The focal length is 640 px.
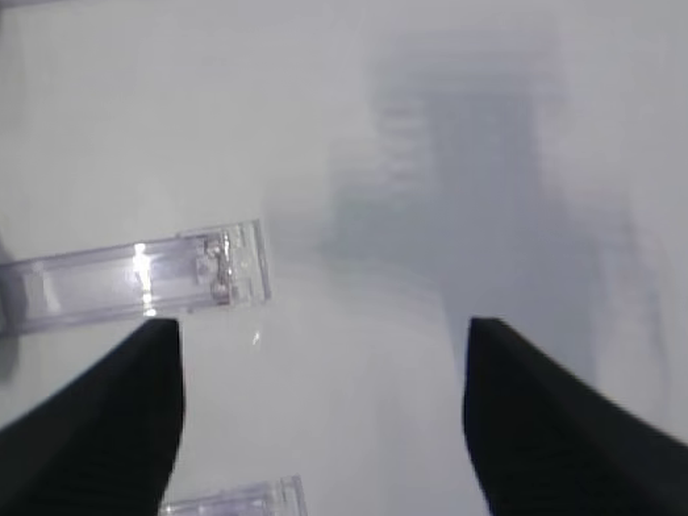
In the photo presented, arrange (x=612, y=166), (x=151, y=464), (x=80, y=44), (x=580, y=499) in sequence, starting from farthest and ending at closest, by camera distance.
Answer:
(x=612, y=166)
(x=80, y=44)
(x=151, y=464)
(x=580, y=499)

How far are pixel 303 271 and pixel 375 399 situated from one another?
70 mm

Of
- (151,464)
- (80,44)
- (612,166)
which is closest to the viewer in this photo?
(151,464)

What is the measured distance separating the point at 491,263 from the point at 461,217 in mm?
26

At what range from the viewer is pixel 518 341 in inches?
4.30

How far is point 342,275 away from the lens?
29.8 centimetres

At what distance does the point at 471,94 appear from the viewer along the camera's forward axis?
0.29m

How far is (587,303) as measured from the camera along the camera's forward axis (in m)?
0.31

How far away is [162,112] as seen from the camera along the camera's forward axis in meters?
0.28

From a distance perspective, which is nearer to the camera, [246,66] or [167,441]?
[167,441]

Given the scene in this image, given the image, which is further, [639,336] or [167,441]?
[639,336]

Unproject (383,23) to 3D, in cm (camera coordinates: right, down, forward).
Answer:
(1.8, -10.5, 28.4)

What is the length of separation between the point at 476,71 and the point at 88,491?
0.26 m

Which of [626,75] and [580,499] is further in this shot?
[626,75]

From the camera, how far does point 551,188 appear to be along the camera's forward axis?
29.9cm

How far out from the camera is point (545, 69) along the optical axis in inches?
11.47

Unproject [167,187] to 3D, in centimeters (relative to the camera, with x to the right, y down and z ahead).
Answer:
(-8.0, -3.2, 28.8)

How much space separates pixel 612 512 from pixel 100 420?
0.06m

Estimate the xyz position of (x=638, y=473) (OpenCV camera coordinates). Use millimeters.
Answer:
(31, 23, 71)

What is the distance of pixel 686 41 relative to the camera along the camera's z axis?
294 millimetres

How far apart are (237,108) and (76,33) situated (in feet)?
0.25

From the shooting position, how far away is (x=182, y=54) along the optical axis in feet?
0.92

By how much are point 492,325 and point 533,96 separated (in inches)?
8.06
